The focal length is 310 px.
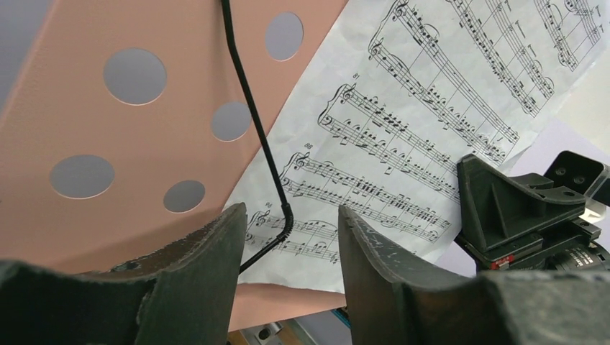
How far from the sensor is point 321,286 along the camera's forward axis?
0.785ft

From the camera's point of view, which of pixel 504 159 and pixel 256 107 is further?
pixel 504 159

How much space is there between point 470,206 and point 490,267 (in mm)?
56

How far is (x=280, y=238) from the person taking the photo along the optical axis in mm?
196

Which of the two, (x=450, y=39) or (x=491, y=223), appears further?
(x=491, y=223)

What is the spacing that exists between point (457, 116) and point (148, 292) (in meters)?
0.209

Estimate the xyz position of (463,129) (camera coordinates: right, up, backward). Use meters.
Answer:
(0.111, 0.032, -0.215)

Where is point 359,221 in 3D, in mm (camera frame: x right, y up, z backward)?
(21, -18, -116)

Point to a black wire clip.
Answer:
(264, 136)

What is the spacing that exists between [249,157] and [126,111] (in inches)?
2.40

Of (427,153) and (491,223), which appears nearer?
(427,153)

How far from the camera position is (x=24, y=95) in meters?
0.096

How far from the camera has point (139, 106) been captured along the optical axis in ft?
0.380

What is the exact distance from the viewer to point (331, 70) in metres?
0.154

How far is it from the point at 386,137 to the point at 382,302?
14.1 centimetres

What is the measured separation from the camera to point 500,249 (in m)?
0.251

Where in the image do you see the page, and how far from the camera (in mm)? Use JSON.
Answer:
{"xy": [431, 108], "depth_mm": 193}

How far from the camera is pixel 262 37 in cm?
12.9

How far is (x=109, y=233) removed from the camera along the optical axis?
5.24 inches
